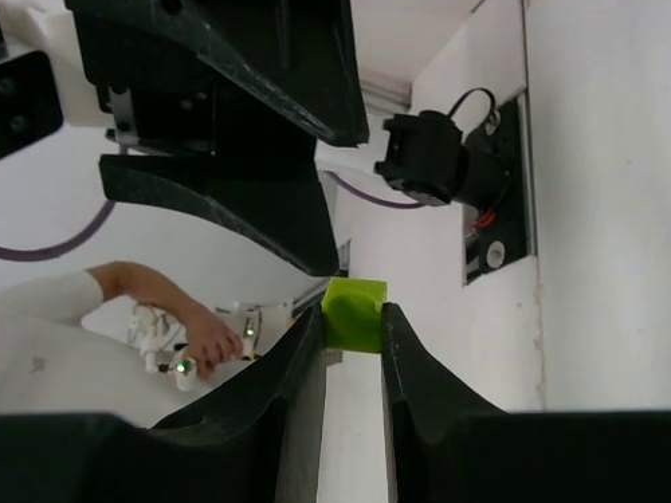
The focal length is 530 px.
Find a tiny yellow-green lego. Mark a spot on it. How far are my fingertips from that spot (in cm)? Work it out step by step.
Where the fingertips would meet: pixel (355, 315), depth ≈ 14.9 cm
Tiny yellow-green lego: pixel (354, 314), depth ≈ 14.3 cm
Ahead = object depth − fingertip depth = 14.3 − 14.9 = -0.6 cm
Right of the fingertips ≈ 0.0 cm
Down from the fingertips ≈ -0.1 cm
Straight-line distance = √(ahead² + right² + down²) = √((-0.6)² + 0.0² + (-0.1)²) = 0.6 cm
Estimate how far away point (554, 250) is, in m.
0.507
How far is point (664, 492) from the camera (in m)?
0.031
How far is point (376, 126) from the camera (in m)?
0.527
